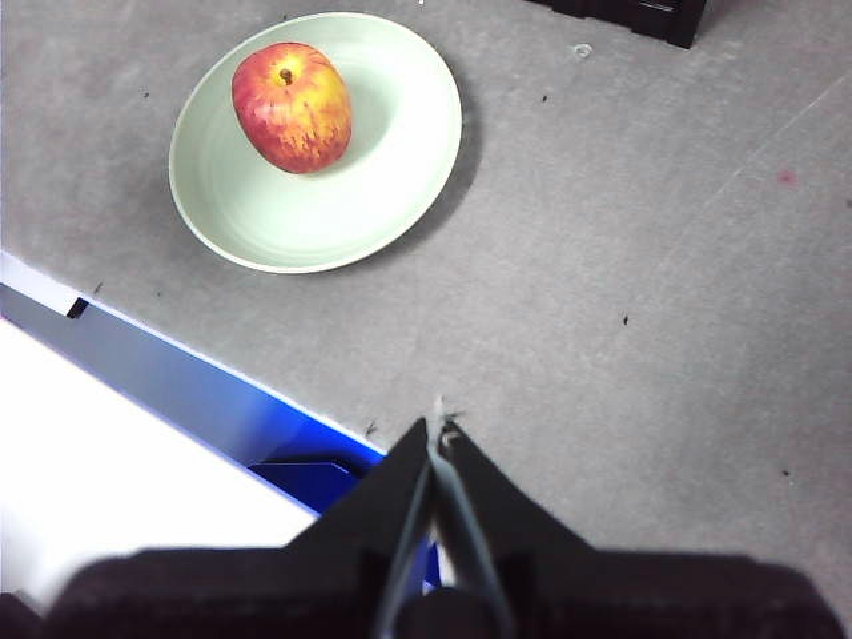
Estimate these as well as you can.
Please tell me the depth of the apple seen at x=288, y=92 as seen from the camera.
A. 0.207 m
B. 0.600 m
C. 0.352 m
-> C.
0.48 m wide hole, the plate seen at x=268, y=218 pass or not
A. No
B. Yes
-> B.
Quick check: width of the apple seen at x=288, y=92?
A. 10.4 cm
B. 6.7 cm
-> B.
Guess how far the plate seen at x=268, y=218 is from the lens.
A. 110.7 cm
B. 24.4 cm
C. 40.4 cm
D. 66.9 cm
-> C.
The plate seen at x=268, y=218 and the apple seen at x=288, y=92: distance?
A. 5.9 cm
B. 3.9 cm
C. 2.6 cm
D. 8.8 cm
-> D.
